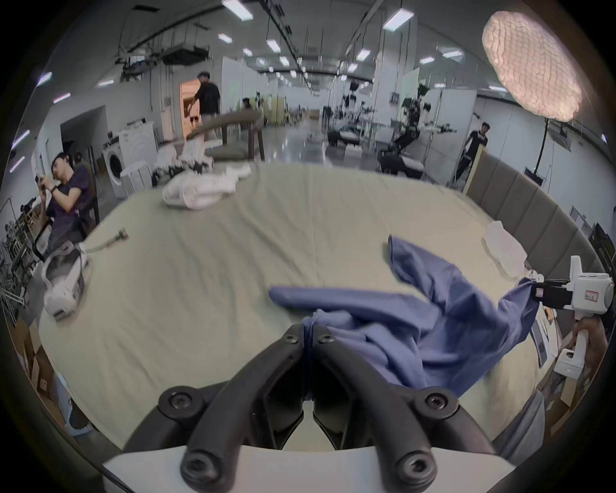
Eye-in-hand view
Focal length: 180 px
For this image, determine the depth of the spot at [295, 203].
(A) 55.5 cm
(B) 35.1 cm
A

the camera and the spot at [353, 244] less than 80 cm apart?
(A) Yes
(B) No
A

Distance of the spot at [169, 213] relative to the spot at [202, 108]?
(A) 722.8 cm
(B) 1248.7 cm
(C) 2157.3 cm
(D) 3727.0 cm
A

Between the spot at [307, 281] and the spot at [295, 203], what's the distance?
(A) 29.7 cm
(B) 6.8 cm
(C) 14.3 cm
A

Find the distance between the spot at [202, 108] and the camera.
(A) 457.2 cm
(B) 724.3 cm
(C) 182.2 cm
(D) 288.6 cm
A

